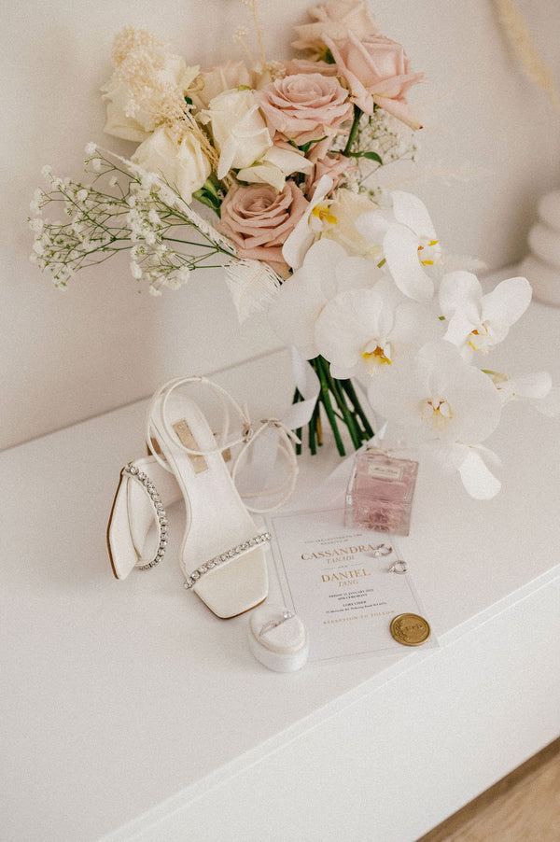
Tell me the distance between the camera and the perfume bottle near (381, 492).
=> 34.8 inches.
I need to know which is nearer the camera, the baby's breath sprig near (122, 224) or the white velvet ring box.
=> The white velvet ring box.
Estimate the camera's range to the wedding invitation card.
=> 33.6 inches.
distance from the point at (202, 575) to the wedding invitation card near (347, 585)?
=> 4.9 inches.
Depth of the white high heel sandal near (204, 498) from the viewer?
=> 35.2 inches.
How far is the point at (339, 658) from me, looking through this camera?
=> 31.3 inches.
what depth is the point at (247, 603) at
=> 32.8 inches.
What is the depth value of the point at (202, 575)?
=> 33.0 inches.
